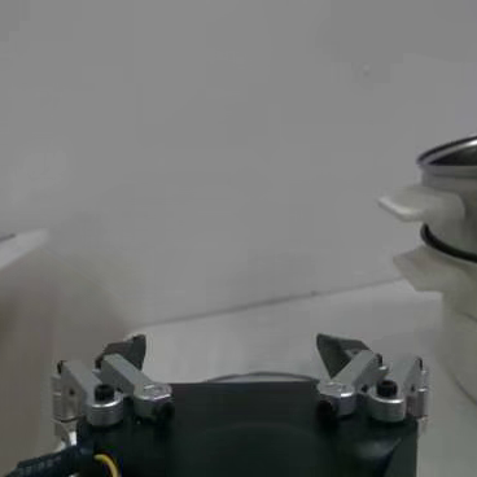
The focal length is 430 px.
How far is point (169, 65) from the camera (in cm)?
62.7
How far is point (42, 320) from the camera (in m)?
0.745
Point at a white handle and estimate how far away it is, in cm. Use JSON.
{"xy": [418, 204], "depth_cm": 34.4}
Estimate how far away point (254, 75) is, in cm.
62.1
